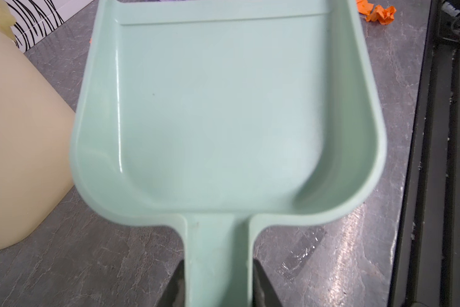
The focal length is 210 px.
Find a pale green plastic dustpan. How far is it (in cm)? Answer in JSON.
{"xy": [229, 133], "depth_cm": 11.8}
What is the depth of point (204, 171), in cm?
11.6
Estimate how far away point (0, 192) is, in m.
0.205
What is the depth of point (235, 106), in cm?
12.0
